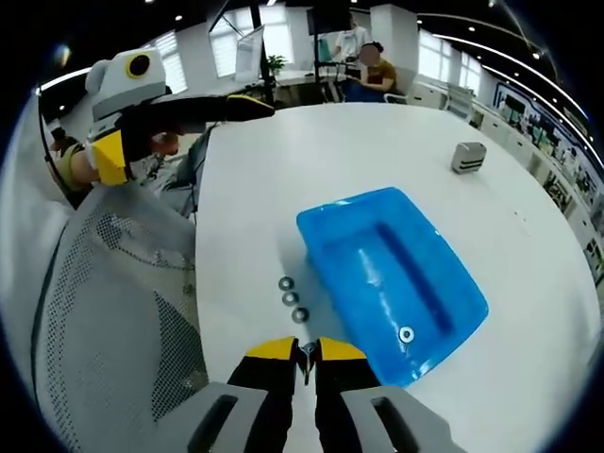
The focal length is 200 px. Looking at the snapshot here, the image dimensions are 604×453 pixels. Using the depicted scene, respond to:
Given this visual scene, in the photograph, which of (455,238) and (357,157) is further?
(357,157)

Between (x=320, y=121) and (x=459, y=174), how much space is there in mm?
379

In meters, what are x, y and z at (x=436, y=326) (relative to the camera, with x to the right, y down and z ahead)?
(0.130, 0.084, 0.152)

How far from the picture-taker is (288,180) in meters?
0.305

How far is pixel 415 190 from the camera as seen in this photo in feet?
0.915

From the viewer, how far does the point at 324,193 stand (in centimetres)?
27.9

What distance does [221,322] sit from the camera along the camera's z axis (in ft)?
0.573

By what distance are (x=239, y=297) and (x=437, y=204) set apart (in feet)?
1.000

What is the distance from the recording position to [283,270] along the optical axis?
20.9 centimetres

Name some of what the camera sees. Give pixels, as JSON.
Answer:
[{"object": "mesh chair", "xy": [124, 312]}, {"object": "tweezers", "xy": [307, 357]}]

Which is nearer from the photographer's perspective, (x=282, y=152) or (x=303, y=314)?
(x=303, y=314)

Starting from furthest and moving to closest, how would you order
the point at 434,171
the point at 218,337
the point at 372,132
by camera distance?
1. the point at 372,132
2. the point at 434,171
3. the point at 218,337

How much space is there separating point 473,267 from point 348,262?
0.173 m

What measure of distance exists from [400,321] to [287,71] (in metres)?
3.372

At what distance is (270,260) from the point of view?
0.217m

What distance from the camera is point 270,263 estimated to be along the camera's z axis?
0.214 meters

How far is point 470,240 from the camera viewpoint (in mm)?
213

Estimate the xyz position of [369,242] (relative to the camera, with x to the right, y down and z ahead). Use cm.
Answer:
(7.4, 0.2, 21.8)
